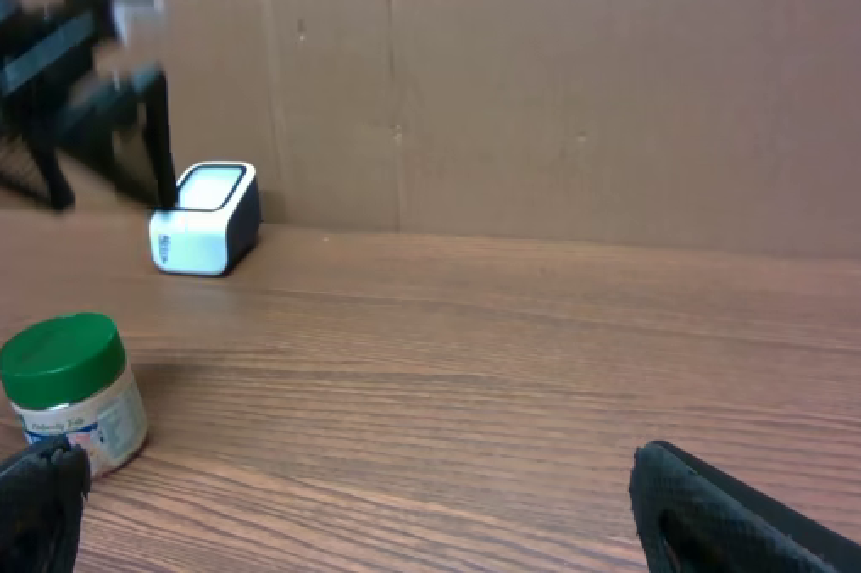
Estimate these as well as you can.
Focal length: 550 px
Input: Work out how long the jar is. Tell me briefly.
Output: Around 9.9 centimeters long.
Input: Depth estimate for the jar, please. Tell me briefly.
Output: Looks like 29.7 centimeters.
